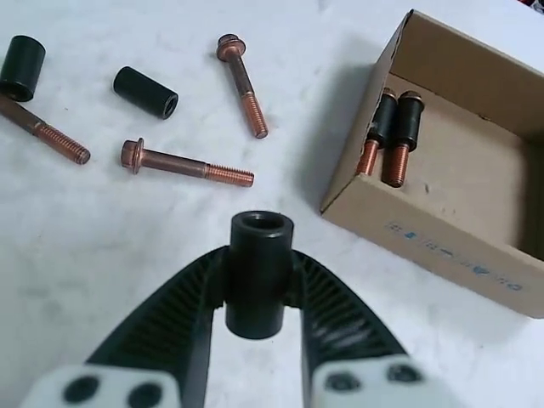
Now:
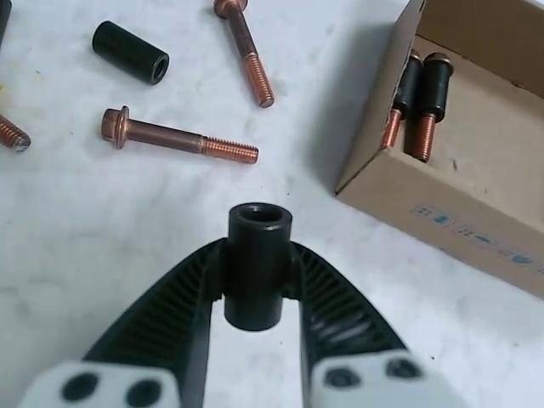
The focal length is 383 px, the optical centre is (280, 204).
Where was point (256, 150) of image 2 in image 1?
[252, 175]
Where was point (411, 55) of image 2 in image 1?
[386, 94]
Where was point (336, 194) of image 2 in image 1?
[321, 213]
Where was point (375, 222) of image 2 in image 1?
[355, 237]
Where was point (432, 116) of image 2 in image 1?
[405, 146]
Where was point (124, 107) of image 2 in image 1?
[140, 139]
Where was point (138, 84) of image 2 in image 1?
[151, 119]
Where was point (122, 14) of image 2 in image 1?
[138, 58]
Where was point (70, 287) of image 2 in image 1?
[92, 291]
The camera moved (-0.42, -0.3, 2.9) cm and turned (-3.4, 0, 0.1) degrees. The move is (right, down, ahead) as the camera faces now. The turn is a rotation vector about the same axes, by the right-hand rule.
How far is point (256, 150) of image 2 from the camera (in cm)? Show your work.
In image 1: (252, 175)
Lens distortion: small
Without the rotation = (252, 175) rotated by (3.4, 0, -0.1) degrees = (252, 152)
Parallax in x = 252 − 256 = -4 px, too small to triangulate
Depth ≈ 18.8 cm
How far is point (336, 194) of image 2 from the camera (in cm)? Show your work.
In image 1: (321, 213)
Lens distortion: small
Without the rotation = (321, 213) rotated by (3.4, 0, -0.1) degrees = (321, 190)
Parallax in x = 321 − 336 = -15 px
Pixels from centre = 321 − 280 = 41 px
Depth = (focal length × move right − pixels from centre × move ahead) ÷ parallax = (383 × (-0.42) − 41 × 2.9) ÷ (-15) = (-160.86 − 118.9) ÷ (-15) = -279.76 ÷ (-15) = 18.7 cm
